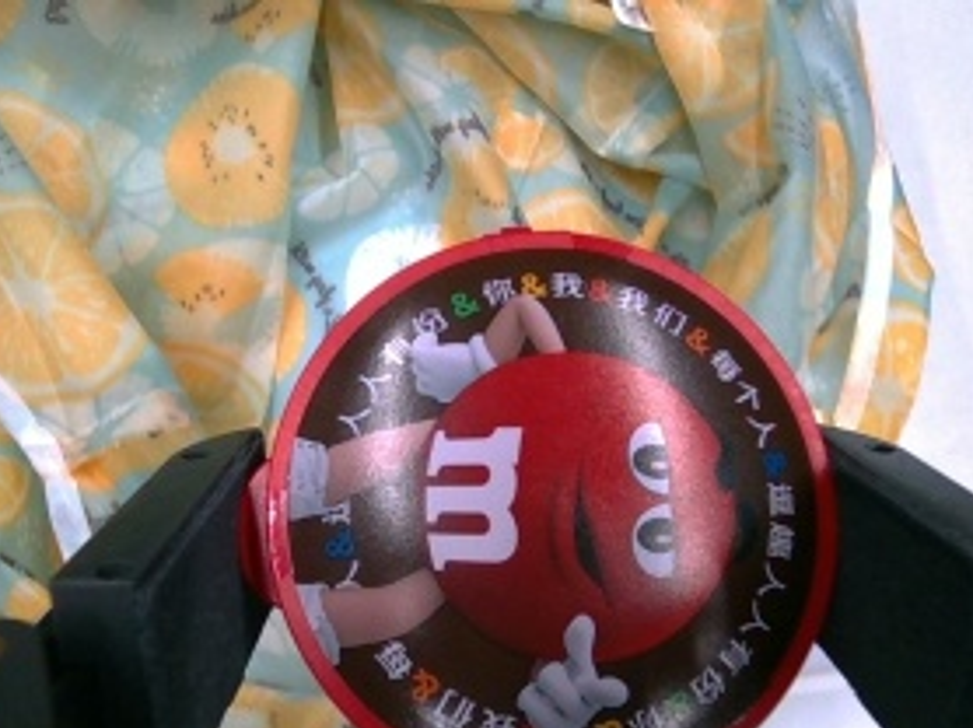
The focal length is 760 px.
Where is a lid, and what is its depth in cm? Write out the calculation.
Position in the image: (551, 519)
Opposite edges: (299, 647), (800, 396)
Span in pixels = sqrt((800 - 299)^2 + (647 - 396)^2) = 560 px
Real span: about 6.2 cm
Depth = focal length * real span / span in pixels = 760 * 6.2 / 560 = 8.4 cm
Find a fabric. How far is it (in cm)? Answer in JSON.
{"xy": [190, 162], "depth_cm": 21.8}
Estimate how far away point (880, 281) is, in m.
0.221
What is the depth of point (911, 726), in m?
0.076
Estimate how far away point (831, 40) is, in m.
0.227
